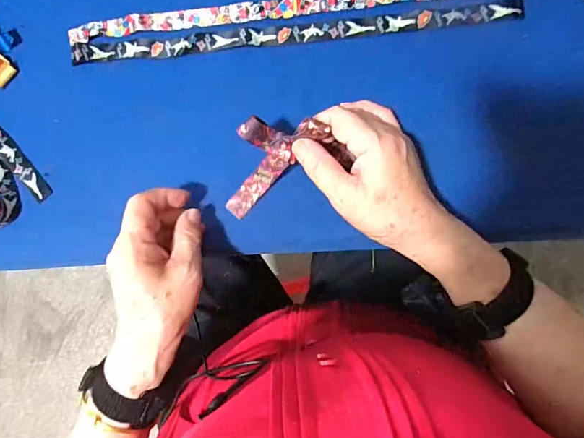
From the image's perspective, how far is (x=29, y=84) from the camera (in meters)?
0.40

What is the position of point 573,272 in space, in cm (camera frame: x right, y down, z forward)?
(70.1, 13.2, 107.6)

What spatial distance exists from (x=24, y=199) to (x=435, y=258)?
392 millimetres

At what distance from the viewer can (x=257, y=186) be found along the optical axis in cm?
37.6

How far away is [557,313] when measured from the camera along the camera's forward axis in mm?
318

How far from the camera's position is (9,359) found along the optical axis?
1.13 metres

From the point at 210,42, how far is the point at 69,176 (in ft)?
0.65

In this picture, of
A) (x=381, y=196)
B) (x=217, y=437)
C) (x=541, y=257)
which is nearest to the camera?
(x=217, y=437)

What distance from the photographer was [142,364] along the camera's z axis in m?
0.30

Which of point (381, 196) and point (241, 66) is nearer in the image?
point (381, 196)

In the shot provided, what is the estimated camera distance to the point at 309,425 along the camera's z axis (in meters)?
0.22

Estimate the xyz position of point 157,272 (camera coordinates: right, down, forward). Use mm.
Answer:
(-105, 41, 306)

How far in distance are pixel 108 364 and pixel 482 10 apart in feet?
1.48

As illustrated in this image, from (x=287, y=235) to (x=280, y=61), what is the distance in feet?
0.56

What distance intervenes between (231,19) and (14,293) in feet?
3.81

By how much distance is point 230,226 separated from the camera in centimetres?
38.1

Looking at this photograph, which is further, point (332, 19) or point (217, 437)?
point (332, 19)

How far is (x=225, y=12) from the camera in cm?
39.5

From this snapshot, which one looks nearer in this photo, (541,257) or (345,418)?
(345,418)

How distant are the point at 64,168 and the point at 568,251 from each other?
115.5 cm

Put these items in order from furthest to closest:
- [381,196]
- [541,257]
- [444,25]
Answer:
[541,257] → [444,25] → [381,196]

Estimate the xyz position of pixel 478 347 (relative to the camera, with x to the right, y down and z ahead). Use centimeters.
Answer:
(16.3, 11.3, 37.5)

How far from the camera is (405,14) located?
15.12 inches
